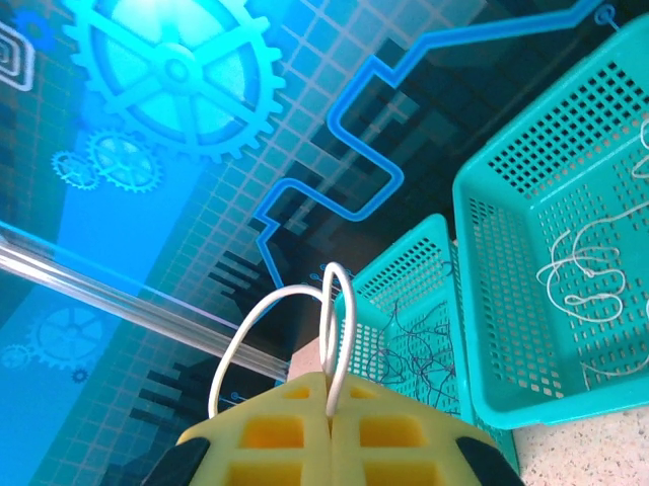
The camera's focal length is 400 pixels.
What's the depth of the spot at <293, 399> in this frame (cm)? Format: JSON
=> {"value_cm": 7.7}
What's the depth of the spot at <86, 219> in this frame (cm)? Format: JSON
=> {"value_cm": 75.8}
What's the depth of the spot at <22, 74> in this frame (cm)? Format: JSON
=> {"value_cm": 55.4}
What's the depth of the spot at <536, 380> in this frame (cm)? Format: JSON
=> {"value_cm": 37.0}
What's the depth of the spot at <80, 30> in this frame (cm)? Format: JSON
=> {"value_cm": 49.9}
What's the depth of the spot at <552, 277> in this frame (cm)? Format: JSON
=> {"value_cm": 45.4}
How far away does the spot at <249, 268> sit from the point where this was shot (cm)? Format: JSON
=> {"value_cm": 79.6}
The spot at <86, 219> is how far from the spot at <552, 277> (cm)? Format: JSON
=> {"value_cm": 78.8}
